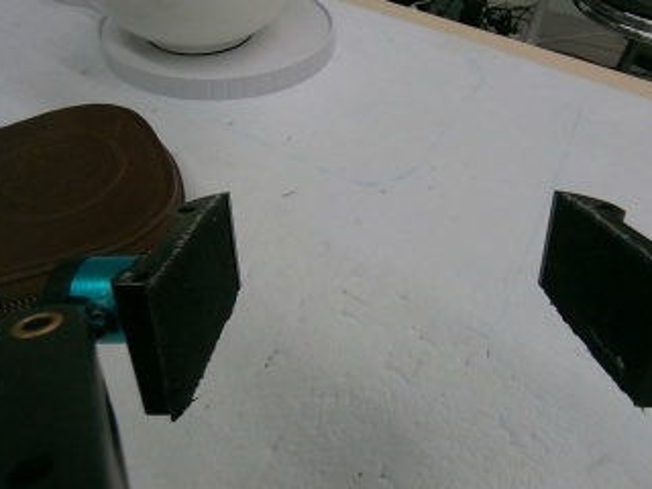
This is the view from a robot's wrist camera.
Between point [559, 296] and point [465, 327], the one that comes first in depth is point [559, 296].
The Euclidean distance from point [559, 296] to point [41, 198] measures 20 cm.
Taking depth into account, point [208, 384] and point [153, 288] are 10 cm apart.
